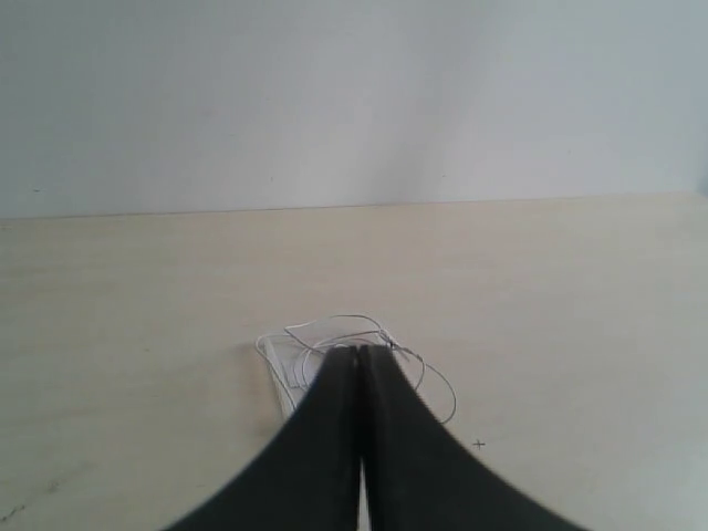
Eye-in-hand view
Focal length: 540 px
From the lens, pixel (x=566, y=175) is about 86.0 cm away.
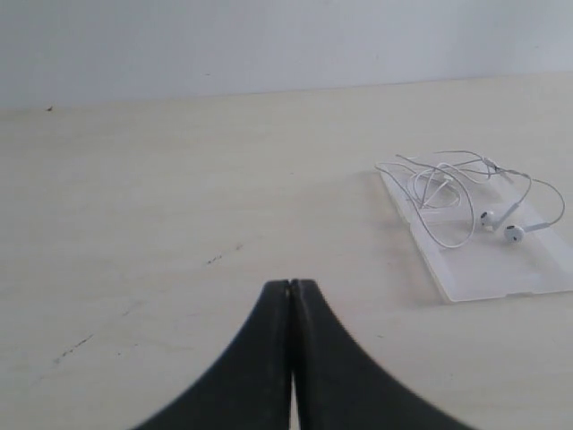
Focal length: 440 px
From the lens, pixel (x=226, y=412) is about 6.2 cm away.
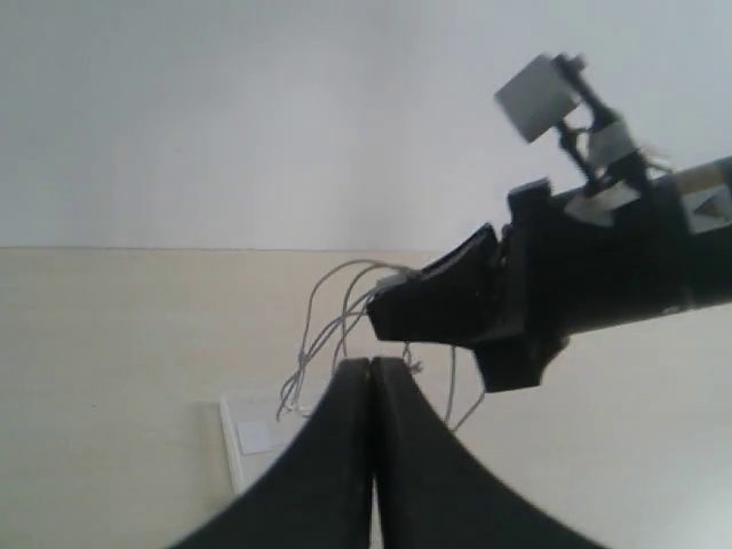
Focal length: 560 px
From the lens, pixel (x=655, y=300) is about 25.5 cm away.
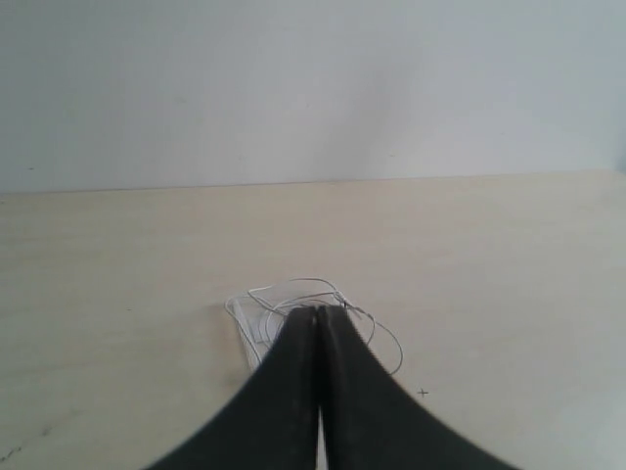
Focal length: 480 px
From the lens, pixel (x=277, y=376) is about 8.3 cm away.
